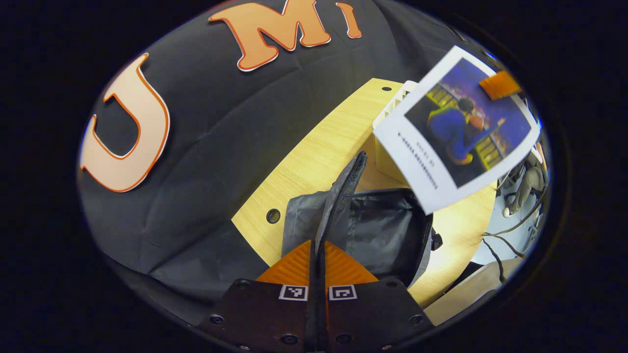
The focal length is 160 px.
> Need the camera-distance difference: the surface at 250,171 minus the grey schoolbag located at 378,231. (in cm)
14.4
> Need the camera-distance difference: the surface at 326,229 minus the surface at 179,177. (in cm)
-15.1
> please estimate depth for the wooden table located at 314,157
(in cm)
57.5
